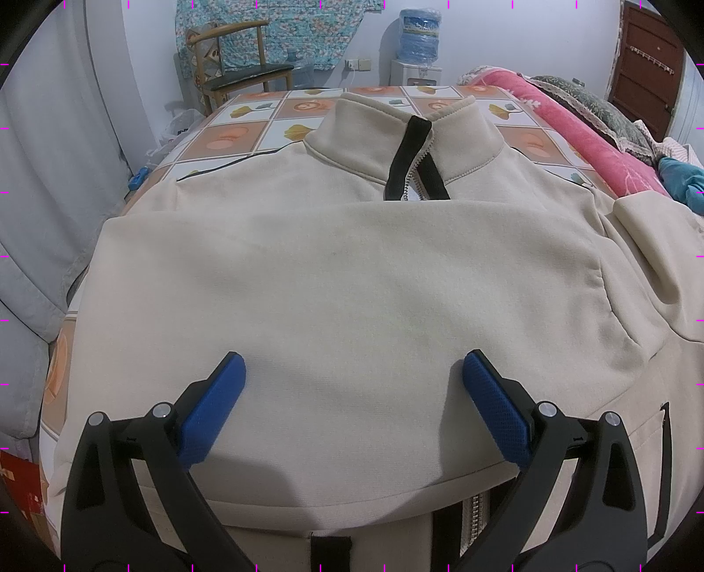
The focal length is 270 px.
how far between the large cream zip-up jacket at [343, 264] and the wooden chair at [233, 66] around 74.8 in
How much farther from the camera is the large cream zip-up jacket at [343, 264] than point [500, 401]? around 2.3 in
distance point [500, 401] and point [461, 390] around 1.3 in
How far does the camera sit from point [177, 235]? around 5.7 in
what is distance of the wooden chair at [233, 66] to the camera around 47.5 in
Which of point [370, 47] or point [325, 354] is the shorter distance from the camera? point [325, 354]
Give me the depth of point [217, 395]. around 3.3 in
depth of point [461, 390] around 4.2 in
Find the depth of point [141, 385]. around 3.9 in
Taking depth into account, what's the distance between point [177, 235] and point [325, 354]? around 4.7 in
